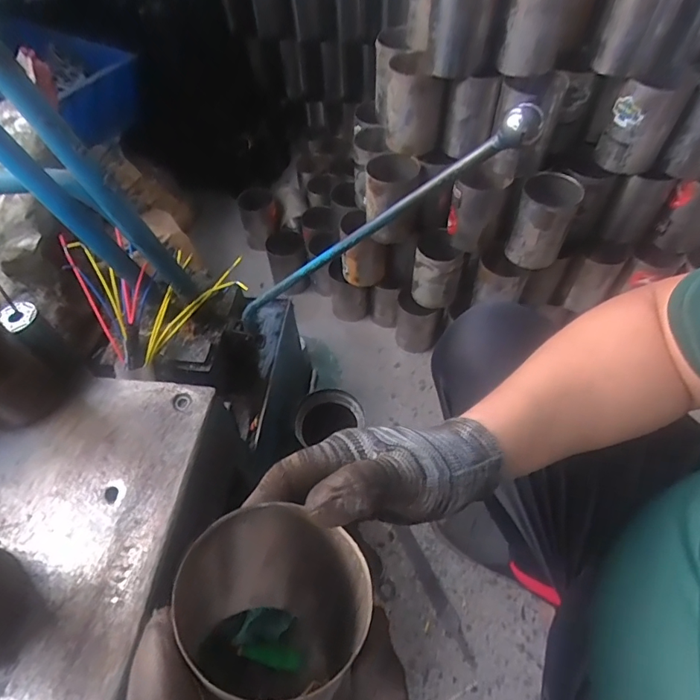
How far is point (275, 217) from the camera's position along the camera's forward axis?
115.9cm

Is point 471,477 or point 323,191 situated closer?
point 471,477

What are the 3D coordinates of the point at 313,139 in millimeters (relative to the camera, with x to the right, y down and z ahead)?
(-103, -588, 1290)

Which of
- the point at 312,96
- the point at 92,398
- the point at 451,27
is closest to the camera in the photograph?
the point at 92,398

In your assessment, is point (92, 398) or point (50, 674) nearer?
point (50, 674)

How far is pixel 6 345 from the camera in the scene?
16.71 inches

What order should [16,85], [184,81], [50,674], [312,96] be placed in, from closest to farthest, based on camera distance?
[50,674] < [16,85] < [184,81] < [312,96]

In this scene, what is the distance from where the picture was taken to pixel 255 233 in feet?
3.83

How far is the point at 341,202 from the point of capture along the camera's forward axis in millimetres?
948

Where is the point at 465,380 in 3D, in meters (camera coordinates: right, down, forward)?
(0.117, 0.031, 0.468)

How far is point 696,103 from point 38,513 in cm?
94.4

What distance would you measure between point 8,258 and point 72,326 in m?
0.11

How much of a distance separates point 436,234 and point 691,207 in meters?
0.41

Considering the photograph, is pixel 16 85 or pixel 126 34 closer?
pixel 16 85

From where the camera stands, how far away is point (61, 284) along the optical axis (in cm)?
63.9

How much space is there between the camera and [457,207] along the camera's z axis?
0.78m

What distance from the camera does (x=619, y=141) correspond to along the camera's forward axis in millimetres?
706

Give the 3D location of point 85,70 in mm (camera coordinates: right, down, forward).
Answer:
(-583, -616, 1018)

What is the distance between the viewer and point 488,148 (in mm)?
333

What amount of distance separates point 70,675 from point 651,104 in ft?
2.97

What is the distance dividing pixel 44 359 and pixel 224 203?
96.9 cm

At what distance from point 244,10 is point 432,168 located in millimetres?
907

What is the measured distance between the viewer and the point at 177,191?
1273mm
